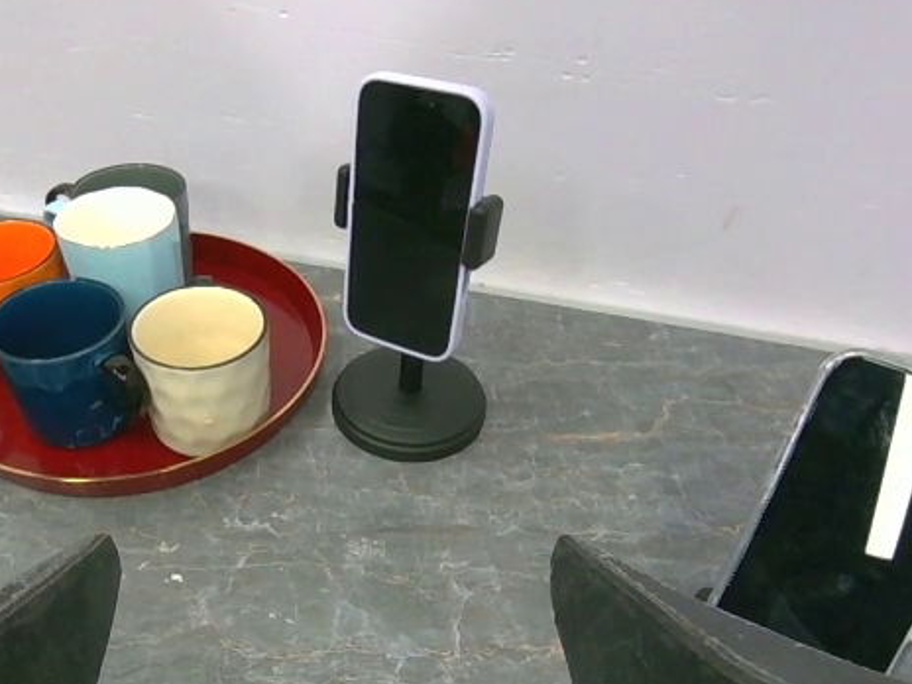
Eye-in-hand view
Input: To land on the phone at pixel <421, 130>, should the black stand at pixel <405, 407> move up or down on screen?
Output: up
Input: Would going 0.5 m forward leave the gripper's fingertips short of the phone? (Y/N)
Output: N.
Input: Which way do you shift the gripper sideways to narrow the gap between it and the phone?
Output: right
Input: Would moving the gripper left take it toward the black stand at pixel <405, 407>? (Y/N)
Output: N.
